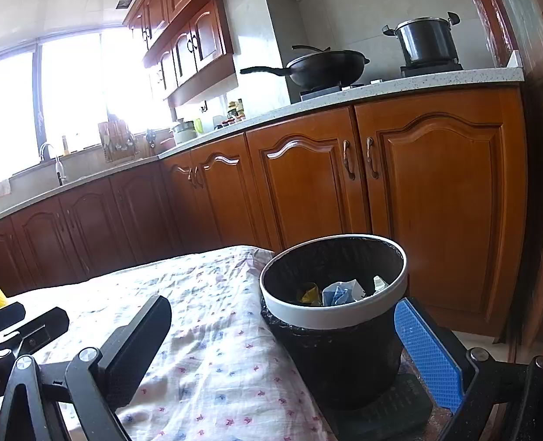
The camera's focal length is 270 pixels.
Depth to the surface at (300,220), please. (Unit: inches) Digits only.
37.5
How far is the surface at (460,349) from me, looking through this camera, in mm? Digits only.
64
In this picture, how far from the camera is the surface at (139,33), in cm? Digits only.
169.2
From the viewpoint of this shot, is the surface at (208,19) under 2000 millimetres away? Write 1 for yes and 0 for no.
1
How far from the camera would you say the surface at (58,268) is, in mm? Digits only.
1207
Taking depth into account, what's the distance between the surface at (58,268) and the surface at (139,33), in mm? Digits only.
1950
